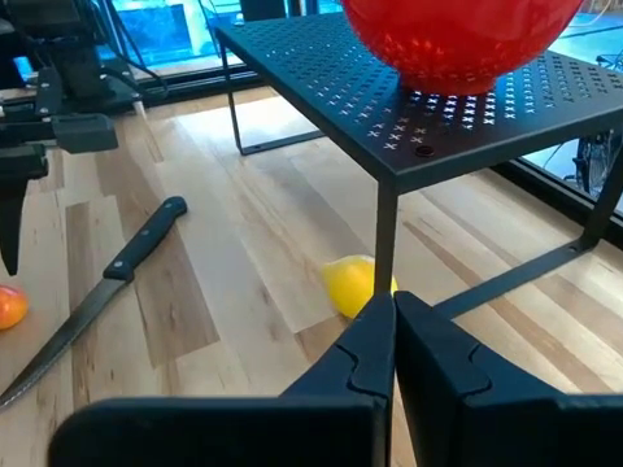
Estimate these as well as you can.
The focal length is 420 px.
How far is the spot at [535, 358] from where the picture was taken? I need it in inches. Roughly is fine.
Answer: 10 inches
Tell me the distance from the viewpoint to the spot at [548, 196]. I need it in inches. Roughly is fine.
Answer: 15 inches
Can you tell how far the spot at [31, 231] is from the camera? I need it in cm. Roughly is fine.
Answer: 40 centimeters
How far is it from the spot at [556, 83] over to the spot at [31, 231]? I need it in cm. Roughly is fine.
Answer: 45 centimeters
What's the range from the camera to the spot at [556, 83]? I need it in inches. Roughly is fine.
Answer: 10 inches
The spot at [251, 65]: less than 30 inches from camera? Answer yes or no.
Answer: yes
